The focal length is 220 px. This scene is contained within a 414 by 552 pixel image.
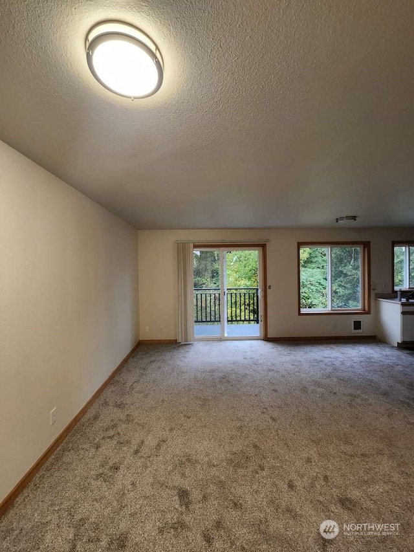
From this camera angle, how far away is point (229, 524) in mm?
1219

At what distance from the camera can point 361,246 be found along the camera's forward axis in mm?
4531

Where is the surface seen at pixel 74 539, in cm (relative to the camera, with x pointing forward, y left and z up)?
(115, 70, -140)

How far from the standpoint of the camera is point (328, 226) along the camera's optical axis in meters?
4.23

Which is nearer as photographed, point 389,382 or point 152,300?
point 389,382

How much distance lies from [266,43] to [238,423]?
99.8 inches

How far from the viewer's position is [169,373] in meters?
3.04

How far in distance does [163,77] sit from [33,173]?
1.28 metres

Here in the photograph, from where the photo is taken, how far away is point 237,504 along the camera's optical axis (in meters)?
1.32

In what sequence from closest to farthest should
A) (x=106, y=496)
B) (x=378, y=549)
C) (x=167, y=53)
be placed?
1. (x=167, y=53)
2. (x=378, y=549)
3. (x=106, y=496)

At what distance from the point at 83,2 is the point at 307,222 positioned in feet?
12.7

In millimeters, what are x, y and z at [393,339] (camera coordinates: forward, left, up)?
(4062, -3483, -1183)

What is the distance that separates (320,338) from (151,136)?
4646 mm

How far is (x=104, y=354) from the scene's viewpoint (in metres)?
2.71

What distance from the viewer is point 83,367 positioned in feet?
7.24

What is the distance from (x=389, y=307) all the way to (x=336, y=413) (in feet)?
10.1

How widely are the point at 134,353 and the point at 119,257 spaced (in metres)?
1.70

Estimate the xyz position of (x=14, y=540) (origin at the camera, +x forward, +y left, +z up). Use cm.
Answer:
(116, 102, -140)

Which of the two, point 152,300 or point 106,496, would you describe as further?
point 152,300

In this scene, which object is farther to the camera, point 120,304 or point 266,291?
point 266,291

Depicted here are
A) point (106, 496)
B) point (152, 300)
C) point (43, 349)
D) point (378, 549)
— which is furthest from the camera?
point (152, 300)

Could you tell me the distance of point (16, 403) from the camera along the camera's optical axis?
1.41 metres

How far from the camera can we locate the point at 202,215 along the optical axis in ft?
10.5
